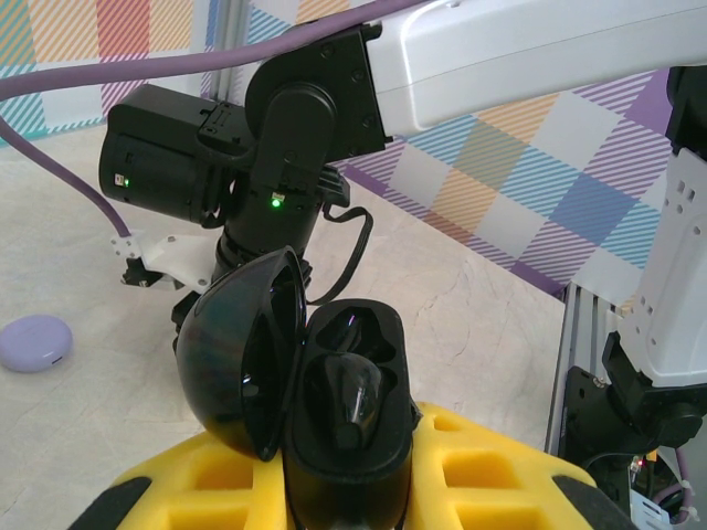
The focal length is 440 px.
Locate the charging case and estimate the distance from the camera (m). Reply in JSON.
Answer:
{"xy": [344, 415], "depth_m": 0.062}

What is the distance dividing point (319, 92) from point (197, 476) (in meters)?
0.176

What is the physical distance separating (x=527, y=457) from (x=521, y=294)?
2.050 feet

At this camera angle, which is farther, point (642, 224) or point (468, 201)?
point (468, 201)

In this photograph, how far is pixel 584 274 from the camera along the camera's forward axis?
2.319 feet

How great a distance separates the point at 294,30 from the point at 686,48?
179 millimetres

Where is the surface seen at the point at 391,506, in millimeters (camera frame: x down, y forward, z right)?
(35, 63, 6)

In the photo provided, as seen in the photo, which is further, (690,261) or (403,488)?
(690,261)

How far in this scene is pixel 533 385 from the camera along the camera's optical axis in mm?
506

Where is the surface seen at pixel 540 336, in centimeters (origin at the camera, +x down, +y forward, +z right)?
(9.4, 58.4, 26.2)

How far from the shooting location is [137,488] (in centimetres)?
5.9

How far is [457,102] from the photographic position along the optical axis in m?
0.212

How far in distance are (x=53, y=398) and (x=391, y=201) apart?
24.11 inches

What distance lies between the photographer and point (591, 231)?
0.673m

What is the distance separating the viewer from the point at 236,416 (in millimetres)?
60

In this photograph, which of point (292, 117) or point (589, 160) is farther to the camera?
point (589, 160)

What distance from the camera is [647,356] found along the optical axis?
13.74 inches

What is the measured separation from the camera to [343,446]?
0.062 metres
